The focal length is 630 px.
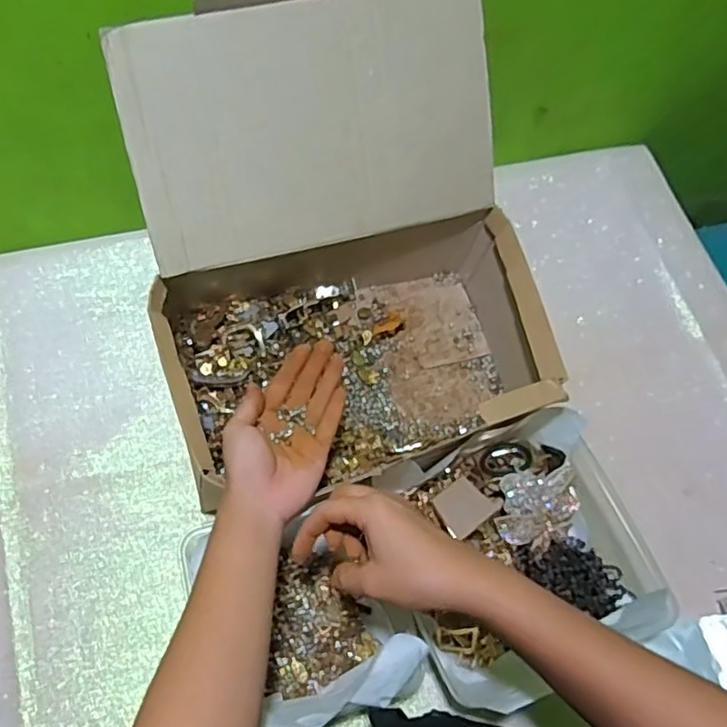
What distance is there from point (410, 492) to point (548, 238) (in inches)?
14.29

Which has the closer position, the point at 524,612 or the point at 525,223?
the point at 524,612

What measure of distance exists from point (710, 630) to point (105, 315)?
636 mm

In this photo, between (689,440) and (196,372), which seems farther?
(689,440)

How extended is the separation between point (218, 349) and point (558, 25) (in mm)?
447

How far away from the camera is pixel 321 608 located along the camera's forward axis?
1.643ft

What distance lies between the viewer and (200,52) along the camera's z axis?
536mm

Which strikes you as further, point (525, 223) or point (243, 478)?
point (525, 223)

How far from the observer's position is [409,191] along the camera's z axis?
59.5 cm

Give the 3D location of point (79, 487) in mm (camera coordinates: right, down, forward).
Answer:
(-263, 115, 547)

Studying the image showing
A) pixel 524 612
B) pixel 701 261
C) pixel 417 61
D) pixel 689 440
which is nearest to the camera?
pixel 524 612

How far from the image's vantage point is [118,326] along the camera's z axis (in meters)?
0.637

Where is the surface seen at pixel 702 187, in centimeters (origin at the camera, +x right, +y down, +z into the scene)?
(45.1, -23.0, 96.0)

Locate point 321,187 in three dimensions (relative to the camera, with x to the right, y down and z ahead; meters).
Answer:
(-0.042, -0.153, 0.583)

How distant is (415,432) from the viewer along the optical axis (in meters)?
0.611

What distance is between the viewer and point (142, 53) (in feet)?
1.693

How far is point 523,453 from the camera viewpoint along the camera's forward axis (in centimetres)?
56.3

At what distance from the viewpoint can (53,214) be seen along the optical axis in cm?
63.8

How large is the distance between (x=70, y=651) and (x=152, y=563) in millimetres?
97

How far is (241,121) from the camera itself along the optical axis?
0.558 meters

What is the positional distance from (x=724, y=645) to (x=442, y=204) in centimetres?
45.1

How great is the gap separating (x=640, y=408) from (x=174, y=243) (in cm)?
48.1

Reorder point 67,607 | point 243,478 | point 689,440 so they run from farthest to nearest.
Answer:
point 689,440, point 67,607, point 243,478
